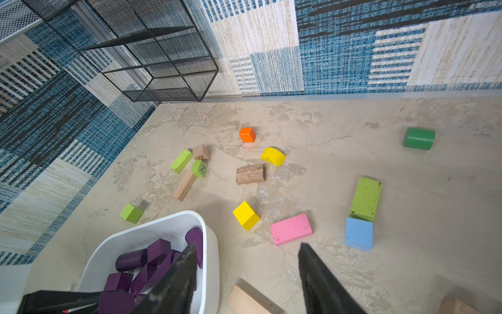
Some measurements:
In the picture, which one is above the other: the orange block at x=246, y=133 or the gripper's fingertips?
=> In the picture, the orange block at x=246, y=133 is above the gripper's fingertips.
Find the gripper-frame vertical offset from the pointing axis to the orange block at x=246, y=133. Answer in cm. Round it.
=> In the tool frame, the vertical correction needed to align with the orange block at x=246, y=133 is 5 centimeters down.
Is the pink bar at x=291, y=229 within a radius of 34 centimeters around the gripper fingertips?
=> Yes.
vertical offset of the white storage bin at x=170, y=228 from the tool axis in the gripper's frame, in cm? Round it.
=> The gripper's vertical error to the white storage bin at x=170, y=228, expressed in its own frame, is 18 centimeters down.
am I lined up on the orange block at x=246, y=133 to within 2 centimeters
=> No.
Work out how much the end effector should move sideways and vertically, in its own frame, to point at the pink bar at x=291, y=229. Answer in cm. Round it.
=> To line the gripper up with the pink bar at x=291, y=229 in its own frame, it should move 7 centimeters to the right and 13 centimeters down.
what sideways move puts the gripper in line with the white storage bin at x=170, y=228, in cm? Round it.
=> The side offset from the fingertips to the white storage bin at x=170, y=228 works out to 15 centimeters to the left.
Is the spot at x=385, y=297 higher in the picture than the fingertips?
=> No.
